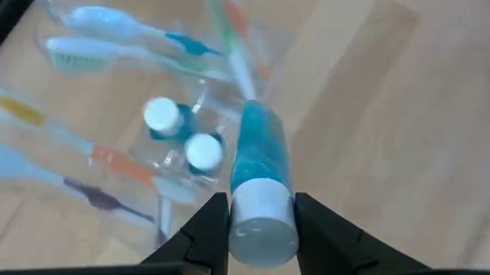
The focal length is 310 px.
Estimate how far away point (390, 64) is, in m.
0.293
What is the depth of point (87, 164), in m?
0.290
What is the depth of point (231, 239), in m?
0.088
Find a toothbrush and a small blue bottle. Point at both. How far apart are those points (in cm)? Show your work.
Toothbrush: at (104, 22), depth: about 13.3 cm
Small blue bottle: at (263, 233), depth: about 8.7 cm
Gap in the image plane: about 10.4 cm
Depth gap = 13.3 - 8.7 = 4.6 cm
Total distance = sqrt(gap in the image plane^2 + depth gap^2) = sqrt(10.4^2 + 4.6^2) = 11.4 cm
